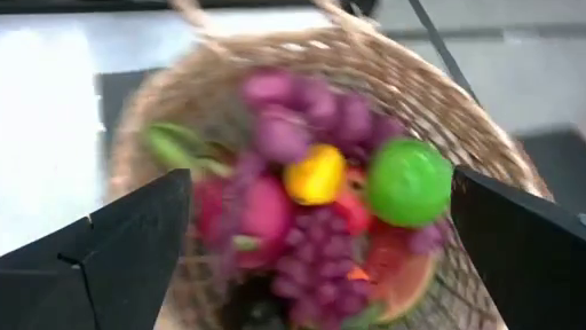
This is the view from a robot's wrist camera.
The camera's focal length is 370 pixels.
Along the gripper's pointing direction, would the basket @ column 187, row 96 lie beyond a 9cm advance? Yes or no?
yes
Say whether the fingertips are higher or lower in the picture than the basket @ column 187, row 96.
lower
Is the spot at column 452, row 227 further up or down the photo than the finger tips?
down
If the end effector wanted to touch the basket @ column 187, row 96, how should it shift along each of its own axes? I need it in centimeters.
9.8 to the left; 2.9 down; 19.5 forward
